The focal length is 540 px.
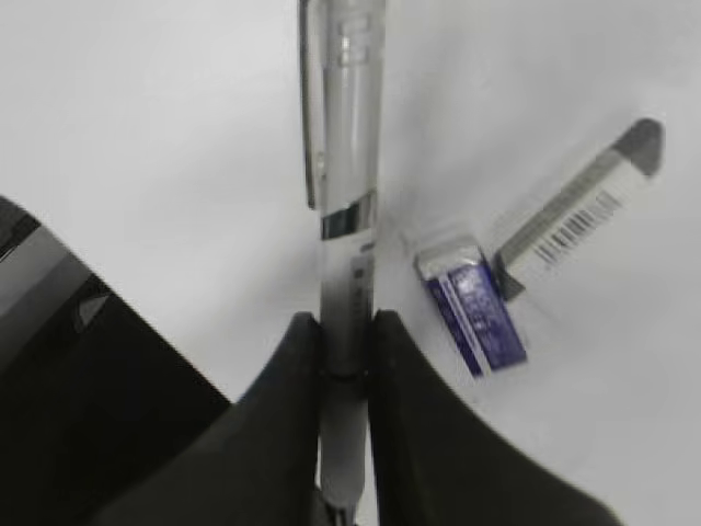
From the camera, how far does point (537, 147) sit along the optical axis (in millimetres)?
156

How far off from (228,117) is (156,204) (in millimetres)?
40

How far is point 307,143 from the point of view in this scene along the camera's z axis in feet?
0.530

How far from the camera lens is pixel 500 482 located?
0.062 metres

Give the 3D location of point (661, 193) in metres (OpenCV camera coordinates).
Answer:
(0.090, -0.015, 0.159)

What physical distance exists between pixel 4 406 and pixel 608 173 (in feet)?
1.454

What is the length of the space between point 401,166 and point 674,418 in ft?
0.450

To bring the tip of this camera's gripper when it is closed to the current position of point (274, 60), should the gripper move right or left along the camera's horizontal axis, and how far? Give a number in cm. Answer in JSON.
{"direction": "left", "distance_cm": 2.1}

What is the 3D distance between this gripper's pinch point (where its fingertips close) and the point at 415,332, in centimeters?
7.2

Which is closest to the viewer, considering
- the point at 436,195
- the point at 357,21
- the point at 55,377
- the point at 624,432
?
the point at 357,21

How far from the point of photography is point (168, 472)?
6.4 centimetres

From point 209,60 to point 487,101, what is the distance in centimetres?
7.9

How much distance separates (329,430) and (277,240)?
76 mm

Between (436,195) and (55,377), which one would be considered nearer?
(436,195)

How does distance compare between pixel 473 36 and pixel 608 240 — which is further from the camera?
pixel 608 240

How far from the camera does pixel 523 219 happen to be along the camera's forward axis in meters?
0.166

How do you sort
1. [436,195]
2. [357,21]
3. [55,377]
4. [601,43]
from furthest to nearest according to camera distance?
1. [55,377]
2. [436,195]
3. [601,43]
4. [357,21]

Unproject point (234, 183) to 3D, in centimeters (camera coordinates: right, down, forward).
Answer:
(-3.7, -1.9, 17.0)

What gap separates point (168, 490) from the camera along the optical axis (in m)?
0.060

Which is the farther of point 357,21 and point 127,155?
point 127,155

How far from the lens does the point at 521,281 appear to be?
0.164 m

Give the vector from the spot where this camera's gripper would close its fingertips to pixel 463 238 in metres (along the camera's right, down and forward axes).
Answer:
(0.036, -0.027, 0.048)

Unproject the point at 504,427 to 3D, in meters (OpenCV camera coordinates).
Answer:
(0.057, 0.070, 0.204)

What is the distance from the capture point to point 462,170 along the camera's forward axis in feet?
0.528

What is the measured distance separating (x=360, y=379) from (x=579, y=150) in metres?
0.094

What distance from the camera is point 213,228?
179 millimetres

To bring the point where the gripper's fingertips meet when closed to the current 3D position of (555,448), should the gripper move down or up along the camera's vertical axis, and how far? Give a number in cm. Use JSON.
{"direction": "down", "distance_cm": 5.3}
